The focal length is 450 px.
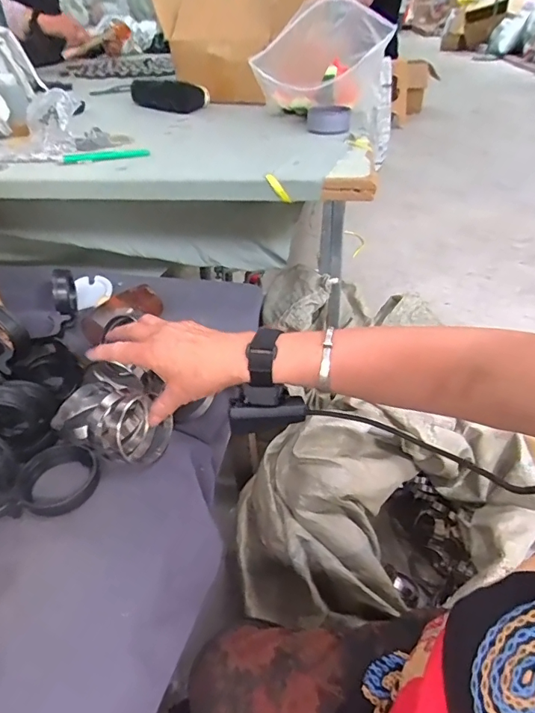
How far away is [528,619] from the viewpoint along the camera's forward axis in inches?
9.10

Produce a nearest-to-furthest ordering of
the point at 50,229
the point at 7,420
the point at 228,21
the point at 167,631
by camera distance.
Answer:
the point at 167,631 → the point at 7,420 → the point at 50,229 → the point at 228,21

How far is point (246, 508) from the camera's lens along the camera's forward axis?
651 millimetres

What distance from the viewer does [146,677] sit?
33.5 cm

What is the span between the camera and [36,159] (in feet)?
2.075

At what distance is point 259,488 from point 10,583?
33.9cm

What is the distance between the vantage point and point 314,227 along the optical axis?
177.9cm

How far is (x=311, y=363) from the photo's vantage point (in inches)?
15.62

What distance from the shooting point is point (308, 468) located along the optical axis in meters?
0.605

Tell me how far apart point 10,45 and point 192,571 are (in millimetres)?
811

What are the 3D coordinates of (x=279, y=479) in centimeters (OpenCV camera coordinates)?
(1.7, 17.4, 64.2)

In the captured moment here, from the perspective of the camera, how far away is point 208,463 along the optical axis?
459 millimetres

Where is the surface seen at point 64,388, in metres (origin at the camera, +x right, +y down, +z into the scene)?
(-0.231, 0.036, 0.518)

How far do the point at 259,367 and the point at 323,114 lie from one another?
476mm

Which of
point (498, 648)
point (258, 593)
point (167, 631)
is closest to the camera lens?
point (498, 648)

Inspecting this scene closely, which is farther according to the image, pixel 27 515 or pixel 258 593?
pixel 258 593

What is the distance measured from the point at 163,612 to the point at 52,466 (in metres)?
0.178

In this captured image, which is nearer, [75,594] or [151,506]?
[75,594]

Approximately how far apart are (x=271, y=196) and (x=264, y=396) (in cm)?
27.3

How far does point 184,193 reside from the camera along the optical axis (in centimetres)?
55.5

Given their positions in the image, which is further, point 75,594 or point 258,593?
point 258,593

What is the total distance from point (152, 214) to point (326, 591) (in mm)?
598

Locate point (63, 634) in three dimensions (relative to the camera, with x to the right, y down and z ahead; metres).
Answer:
(-0.152, 0.207, 0.338)
